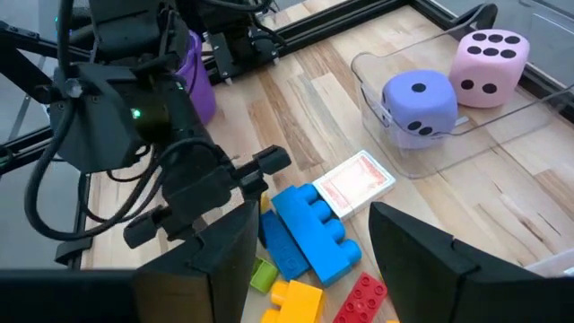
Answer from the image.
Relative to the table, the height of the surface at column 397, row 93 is 84 mm.
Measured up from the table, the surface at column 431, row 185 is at 0 mm.
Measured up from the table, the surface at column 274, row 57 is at 18 mm.
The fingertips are 267 mm off the table.
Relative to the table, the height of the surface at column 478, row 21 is 35 mm.
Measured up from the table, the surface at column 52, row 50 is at 178 mm.
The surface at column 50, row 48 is 182 mm above the table.
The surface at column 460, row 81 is 50 mm above the table.
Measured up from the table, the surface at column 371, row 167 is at 19 mm.
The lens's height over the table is 367 mm.
